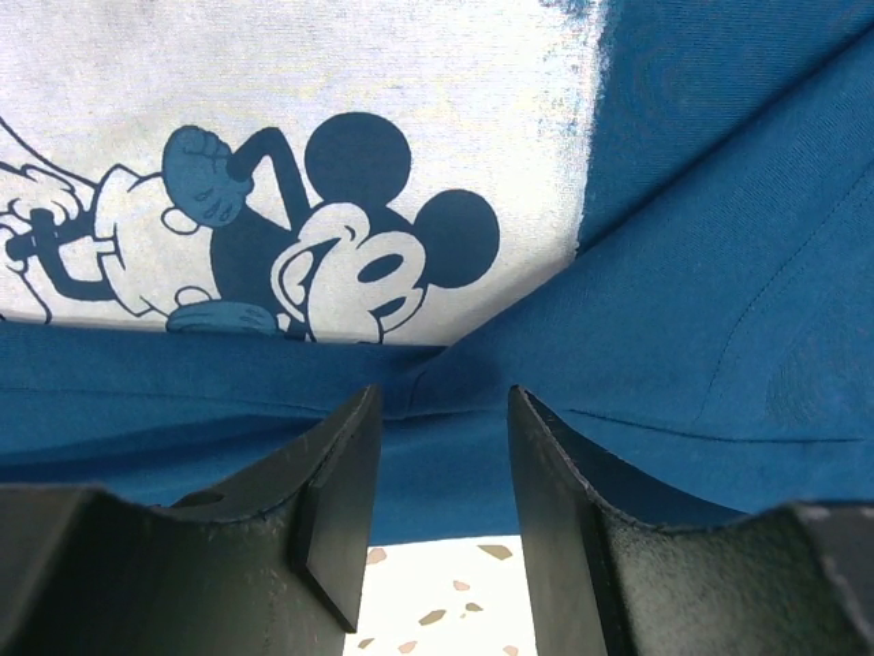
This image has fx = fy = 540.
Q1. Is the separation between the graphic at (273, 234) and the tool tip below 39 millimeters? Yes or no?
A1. No

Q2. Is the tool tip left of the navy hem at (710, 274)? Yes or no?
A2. Yes

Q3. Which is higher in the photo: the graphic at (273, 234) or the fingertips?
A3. The graphic at (273, 234)

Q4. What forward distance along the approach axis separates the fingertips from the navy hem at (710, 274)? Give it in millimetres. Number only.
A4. 41

